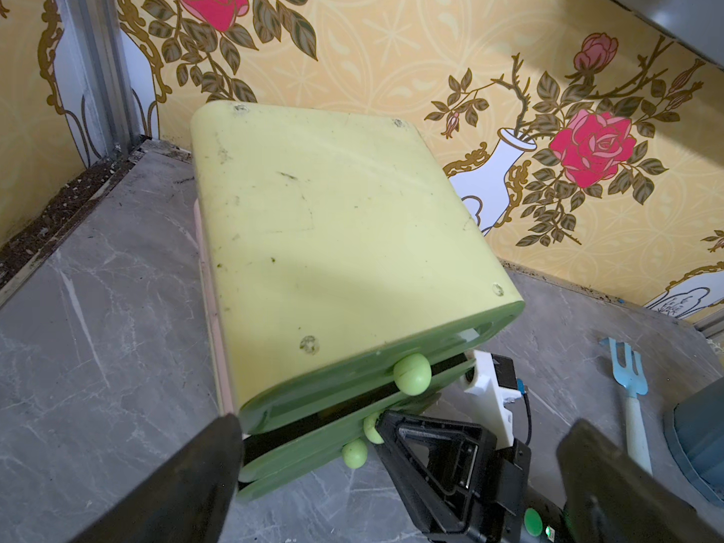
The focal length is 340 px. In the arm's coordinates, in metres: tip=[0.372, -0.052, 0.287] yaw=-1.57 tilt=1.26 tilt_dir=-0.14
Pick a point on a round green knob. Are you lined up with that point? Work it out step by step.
Round green knob: at (413, 369)
Where the gripper would land if lowered straight down: (271, 536)
Offset right in the picture ≈ 0.042 m
Offset up in the picture ≈ 0.057 m
Picture right, in the arm's axes = (cos(yaw), sin(yaw)) = (cos(-1.57), sin(-1.57)) = (0.001, -1.000)
Picture up, in the arm's axes = (-sin(yaw), cos(yaw)) = (1.000, 0.001)
Move = offset right * picture right + offset up * picture up = 0.042 * (0.001, -1.000) + 0.057 * (1.000, 0.001) = (0.057, -0.042) m
New position = tip + move = (0.372, -0.052) + (0.057, -0.042) = (0.429, -0.094) m
Length of the move = sqrt(0.057^2 + (-0.042)^2) = 0.071 m
Lined up (within 0.02 m)? 0.071 >= 0.02, so no
